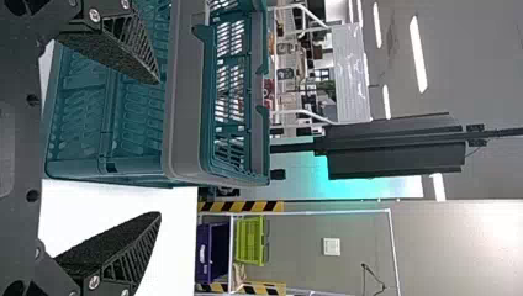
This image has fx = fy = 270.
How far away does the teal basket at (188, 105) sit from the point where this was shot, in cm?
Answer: ~30.6 centimetres
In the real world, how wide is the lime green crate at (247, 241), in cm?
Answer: ~23.0 centimetres
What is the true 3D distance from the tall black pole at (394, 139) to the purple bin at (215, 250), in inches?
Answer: ~55.9 inches
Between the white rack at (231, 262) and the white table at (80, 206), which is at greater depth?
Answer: the white rack
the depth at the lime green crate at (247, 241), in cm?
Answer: ~194.1 centimetres
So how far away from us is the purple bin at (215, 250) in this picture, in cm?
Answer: ~194.9 centimetres
